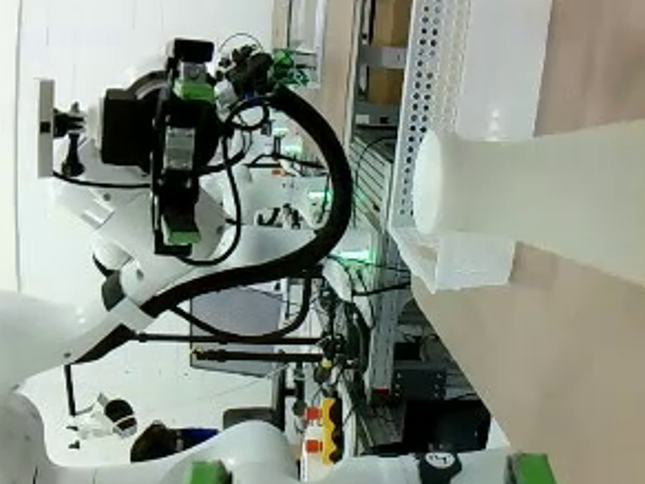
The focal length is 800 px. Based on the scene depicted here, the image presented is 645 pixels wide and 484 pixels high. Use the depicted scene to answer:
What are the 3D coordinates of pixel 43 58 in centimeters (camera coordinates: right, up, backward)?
(-150.5, 100.0, -406.5)

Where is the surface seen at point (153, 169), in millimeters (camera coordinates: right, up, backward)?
(-121, 53, -565)

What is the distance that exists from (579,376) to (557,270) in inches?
3.66

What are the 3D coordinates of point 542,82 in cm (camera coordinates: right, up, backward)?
(18.9, 13.9, -66.5)

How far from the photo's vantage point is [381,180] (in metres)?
2.023

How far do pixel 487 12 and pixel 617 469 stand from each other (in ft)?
1.227

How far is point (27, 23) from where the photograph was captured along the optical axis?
3985 millimetres

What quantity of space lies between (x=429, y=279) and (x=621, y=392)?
26.2 centimetres

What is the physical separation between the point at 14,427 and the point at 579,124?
65.5 cm

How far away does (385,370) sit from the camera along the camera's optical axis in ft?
6.746

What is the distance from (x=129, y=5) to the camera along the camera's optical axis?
4092mm

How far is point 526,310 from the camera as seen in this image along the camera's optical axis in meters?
0.678

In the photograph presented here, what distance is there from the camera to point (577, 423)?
564mm

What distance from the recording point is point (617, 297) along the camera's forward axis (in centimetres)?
52.2

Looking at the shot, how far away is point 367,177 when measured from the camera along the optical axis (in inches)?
85.20

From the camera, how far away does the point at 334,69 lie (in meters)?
1.960
